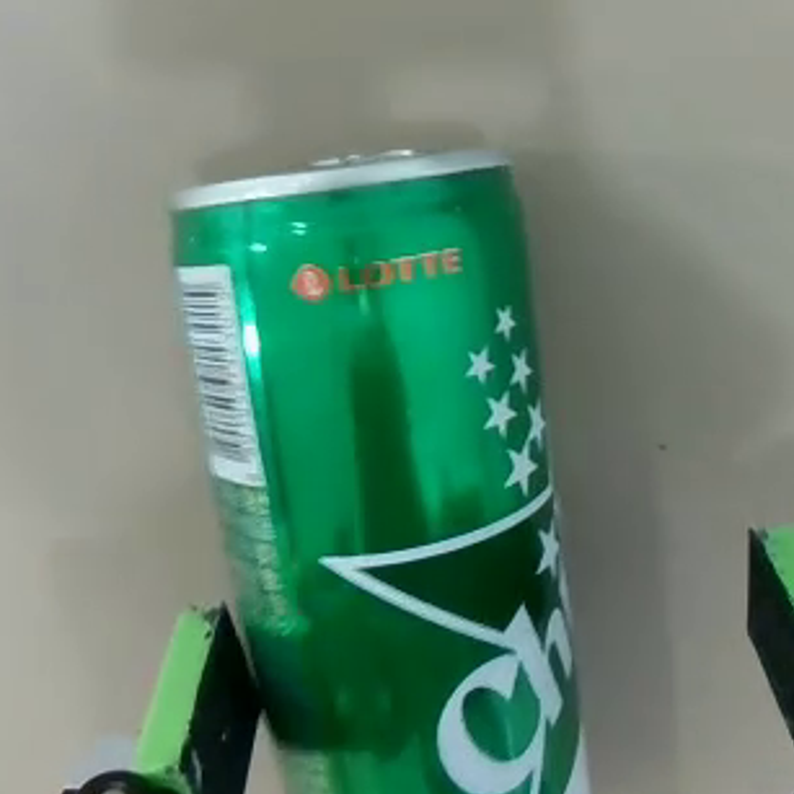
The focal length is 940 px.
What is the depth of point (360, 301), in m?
0.117
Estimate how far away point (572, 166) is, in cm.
16.3
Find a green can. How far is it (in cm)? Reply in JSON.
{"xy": [355, 290], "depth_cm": 11.6}
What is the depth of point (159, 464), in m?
0.169
